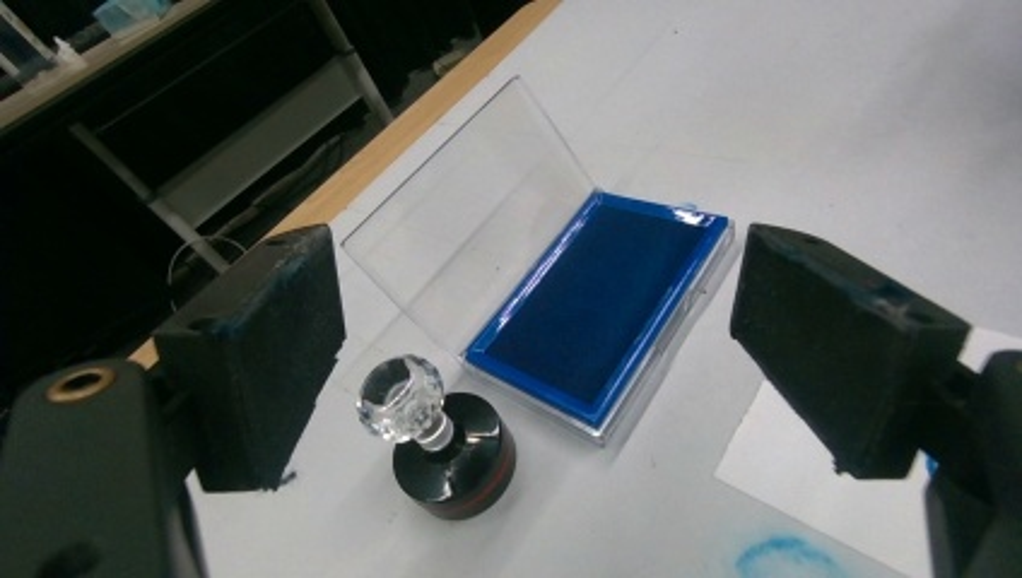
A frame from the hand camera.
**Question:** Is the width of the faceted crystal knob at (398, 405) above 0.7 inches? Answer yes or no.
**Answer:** Yes

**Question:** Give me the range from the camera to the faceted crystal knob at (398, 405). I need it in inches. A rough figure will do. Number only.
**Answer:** 8

